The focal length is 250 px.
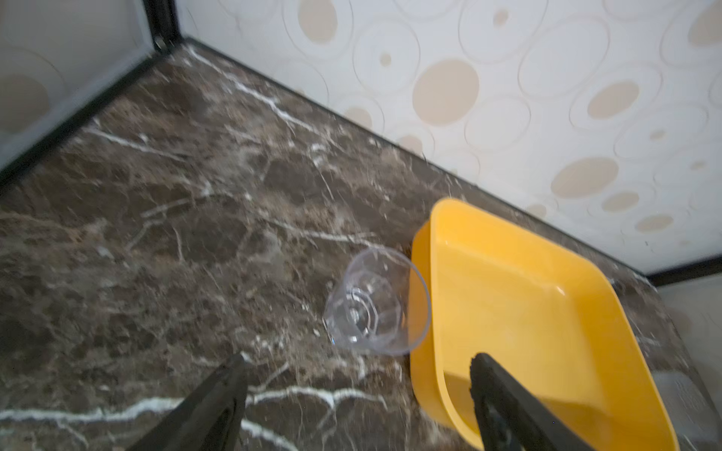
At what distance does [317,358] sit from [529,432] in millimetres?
219

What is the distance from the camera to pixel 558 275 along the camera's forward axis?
426mm

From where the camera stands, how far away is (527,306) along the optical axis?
399 millimetres

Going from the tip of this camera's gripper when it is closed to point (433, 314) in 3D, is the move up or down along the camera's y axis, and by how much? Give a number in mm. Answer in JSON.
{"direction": "down", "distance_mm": 29}

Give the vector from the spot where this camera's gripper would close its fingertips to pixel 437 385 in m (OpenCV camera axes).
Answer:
(0.068, 0.075, 0.119)

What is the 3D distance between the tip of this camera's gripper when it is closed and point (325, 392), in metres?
0.180

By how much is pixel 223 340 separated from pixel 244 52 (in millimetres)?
410

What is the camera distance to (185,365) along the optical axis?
210mm

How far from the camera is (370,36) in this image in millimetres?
373

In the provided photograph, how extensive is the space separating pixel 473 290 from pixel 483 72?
309mm

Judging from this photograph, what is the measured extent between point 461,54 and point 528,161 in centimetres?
24.3

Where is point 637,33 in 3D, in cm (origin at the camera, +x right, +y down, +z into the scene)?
(36.4, -23.4, 32.8)

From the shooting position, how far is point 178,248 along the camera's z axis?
247mm

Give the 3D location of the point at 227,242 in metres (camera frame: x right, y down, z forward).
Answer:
(-0.138, 0.016, 0.268)

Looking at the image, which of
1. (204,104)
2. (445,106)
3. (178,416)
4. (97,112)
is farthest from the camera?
(445,106)

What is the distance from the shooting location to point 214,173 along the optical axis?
29.6cm

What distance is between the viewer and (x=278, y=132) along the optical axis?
364 mm

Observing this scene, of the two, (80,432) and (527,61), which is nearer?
(80,432)

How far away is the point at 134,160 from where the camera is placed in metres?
0.267

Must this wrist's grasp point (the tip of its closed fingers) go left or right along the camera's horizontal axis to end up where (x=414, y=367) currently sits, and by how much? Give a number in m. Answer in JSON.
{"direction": "right", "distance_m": 0.060}

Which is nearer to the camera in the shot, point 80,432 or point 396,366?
point 80,432

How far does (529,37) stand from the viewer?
0.348 meters

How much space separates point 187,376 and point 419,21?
46.6cm

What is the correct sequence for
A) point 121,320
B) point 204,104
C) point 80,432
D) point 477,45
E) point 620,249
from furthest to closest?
1. point 620,249
2. point 477,45
3. point 204,104
4. point 121,320
5. point 80,432

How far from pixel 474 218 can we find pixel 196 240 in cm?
33.8

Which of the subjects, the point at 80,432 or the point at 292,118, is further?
the point at 292,118

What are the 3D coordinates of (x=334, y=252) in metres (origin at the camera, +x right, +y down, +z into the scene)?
(-0.028, 0.031, 0.313)
